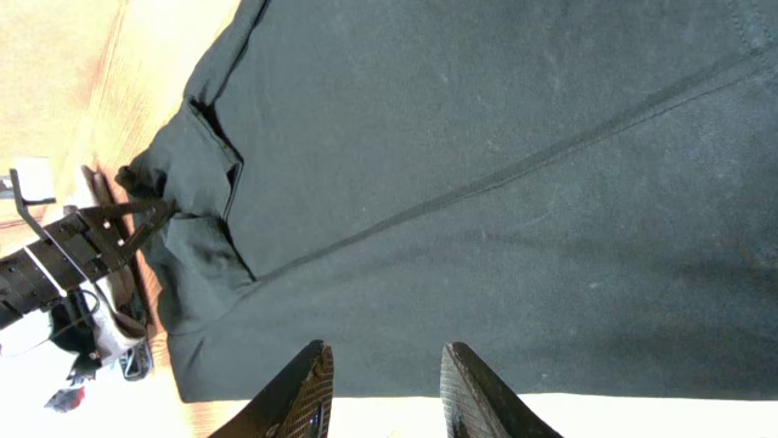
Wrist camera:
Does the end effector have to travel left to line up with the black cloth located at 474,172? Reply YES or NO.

NO.

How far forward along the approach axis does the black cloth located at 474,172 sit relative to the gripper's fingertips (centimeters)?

14.7 centimeters.

